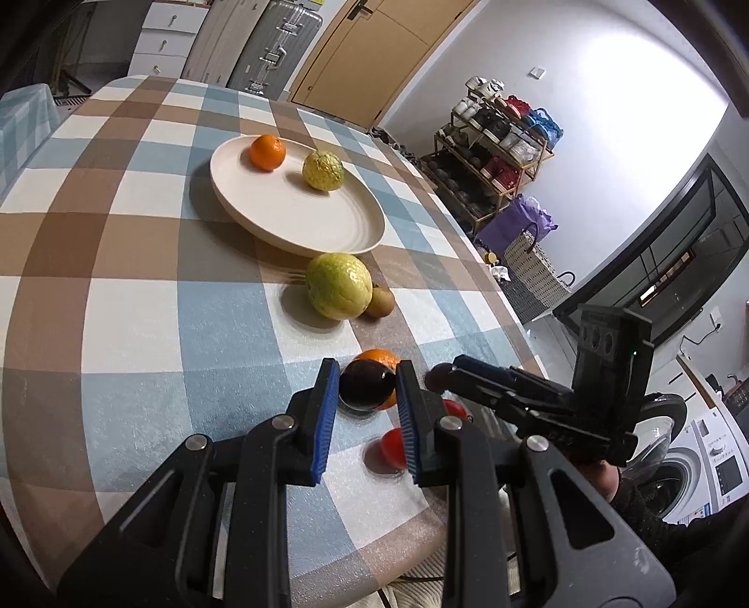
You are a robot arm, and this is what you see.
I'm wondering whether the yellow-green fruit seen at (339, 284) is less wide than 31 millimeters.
No.
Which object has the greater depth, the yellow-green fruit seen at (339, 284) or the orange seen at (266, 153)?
The orange.
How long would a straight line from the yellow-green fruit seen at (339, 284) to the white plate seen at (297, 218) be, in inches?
Around 4.6 inches.
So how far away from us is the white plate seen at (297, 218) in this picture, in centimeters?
Around 27.6 centimeters.
